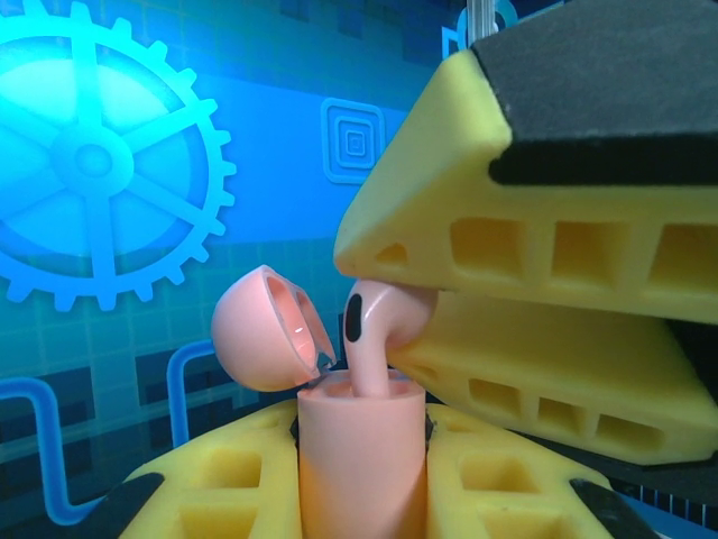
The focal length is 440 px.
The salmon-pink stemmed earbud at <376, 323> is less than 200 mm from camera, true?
yes

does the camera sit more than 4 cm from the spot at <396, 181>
yes

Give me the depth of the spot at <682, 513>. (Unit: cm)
60.4 cm

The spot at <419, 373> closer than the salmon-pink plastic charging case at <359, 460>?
no

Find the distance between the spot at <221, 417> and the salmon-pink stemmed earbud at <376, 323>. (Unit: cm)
49.6 cm

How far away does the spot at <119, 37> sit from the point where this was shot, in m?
0.430 m

